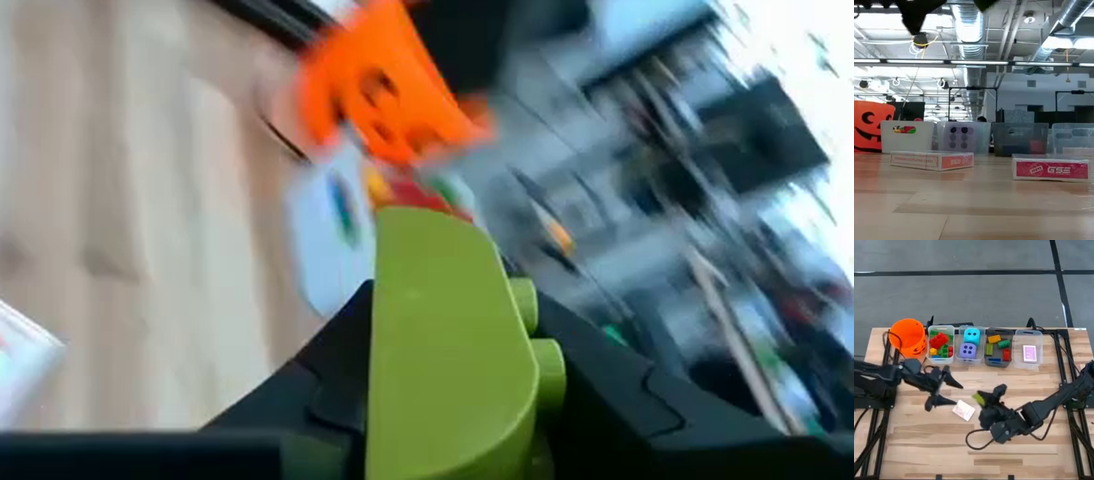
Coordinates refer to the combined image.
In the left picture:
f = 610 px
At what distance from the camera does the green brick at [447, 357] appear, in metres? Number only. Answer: 0.073
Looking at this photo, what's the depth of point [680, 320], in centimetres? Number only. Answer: 316.6
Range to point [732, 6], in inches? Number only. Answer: 144.7
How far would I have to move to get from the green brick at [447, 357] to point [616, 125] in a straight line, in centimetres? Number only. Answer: 396.0
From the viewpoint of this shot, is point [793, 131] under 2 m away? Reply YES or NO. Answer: NO
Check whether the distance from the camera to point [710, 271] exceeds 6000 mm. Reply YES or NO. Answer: NO
